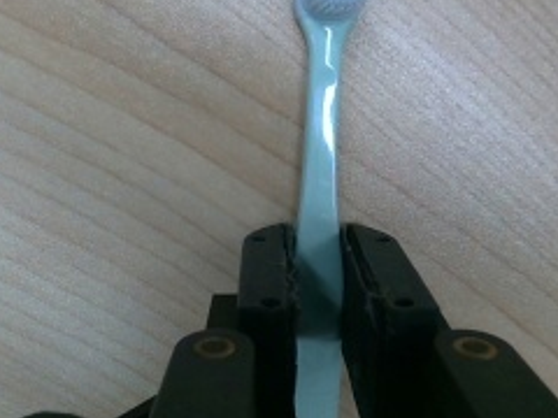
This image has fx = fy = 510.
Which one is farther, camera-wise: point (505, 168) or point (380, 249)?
point (505, 168)
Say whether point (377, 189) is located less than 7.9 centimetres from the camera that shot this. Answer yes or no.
no
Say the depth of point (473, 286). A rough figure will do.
approximately 11 centimetres
